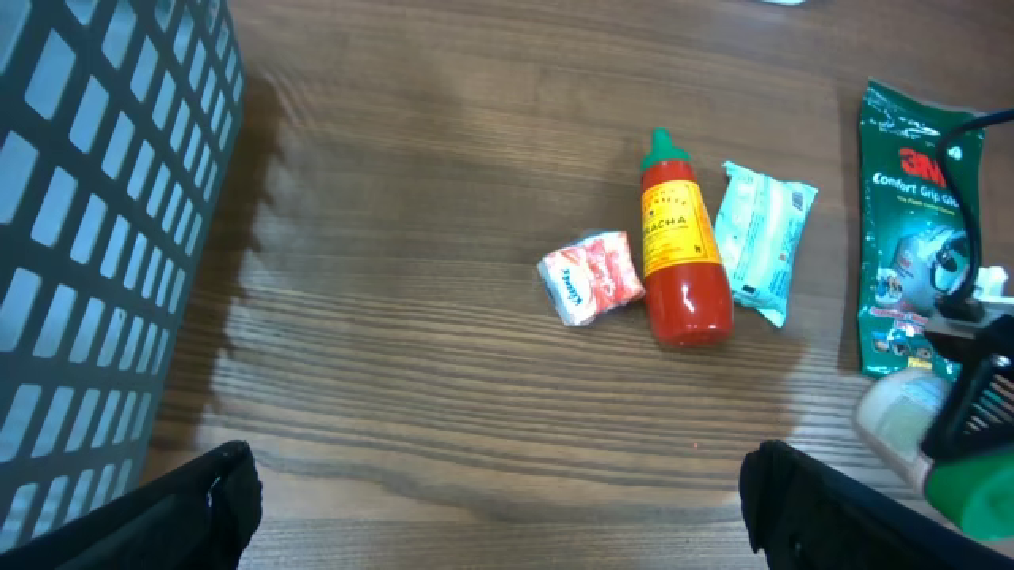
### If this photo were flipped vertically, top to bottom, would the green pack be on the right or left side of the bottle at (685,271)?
Right.

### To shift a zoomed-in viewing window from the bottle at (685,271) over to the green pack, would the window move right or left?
Right.

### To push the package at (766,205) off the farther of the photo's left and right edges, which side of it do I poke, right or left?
Right.

